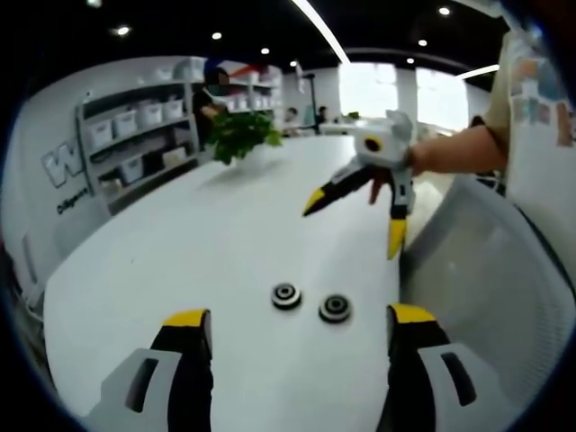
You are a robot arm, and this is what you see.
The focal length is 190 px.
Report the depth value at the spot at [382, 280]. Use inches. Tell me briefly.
The spot at [382, 280] has a depth from the camera of 10.9 in.

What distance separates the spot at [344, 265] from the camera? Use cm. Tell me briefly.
From the viewpoint of this photo, the spot at [344, 265] is 31.6 cm away.

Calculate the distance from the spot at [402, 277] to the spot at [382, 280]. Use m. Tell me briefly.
The Euclidean distance from the spot at [402, 277] to the spot at [382, 280] measures 0.066 m.

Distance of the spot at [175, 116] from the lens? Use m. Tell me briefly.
From where the picture was taken, the spot at [175, 116] is about 1.710 m away.

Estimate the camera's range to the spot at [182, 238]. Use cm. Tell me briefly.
The spot at [182, 238] sits 44.2 cm from the camera.

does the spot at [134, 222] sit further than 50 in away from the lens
No.

